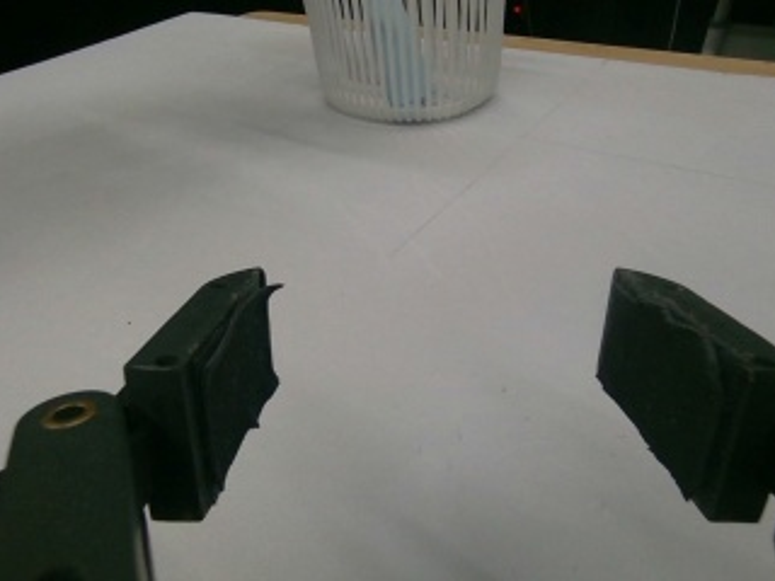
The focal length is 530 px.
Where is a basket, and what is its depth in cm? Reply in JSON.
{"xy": [408, 61], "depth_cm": 30.2}
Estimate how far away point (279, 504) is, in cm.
14.9
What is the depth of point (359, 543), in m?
0.139
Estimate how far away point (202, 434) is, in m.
0.071
